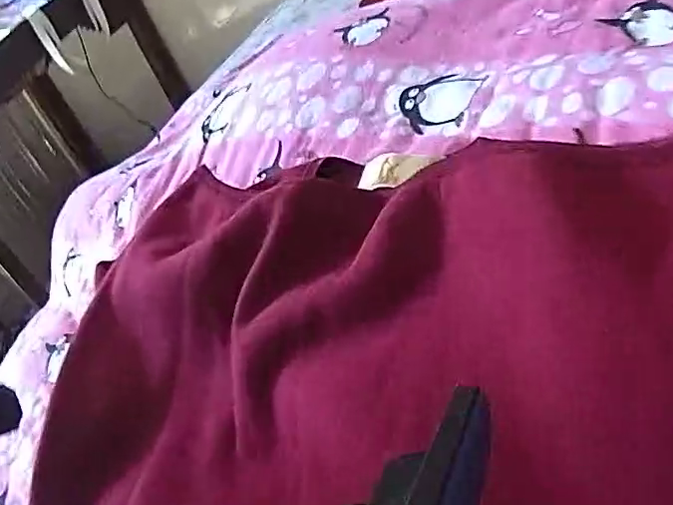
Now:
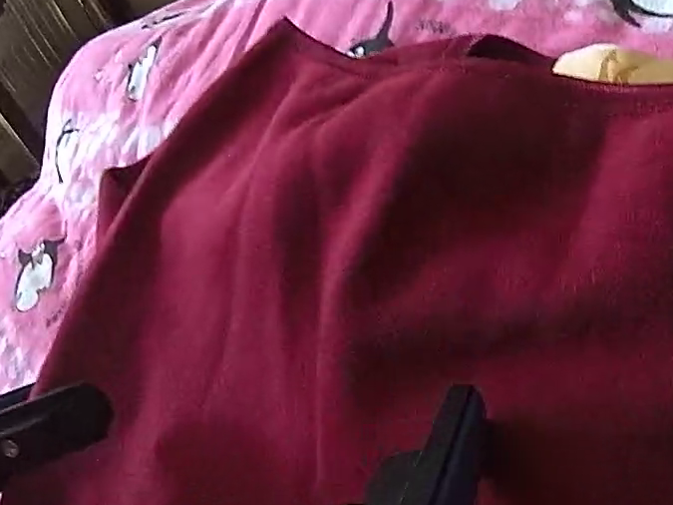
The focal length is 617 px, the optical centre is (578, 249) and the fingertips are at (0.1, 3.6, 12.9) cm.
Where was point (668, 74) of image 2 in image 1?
[417, 163]
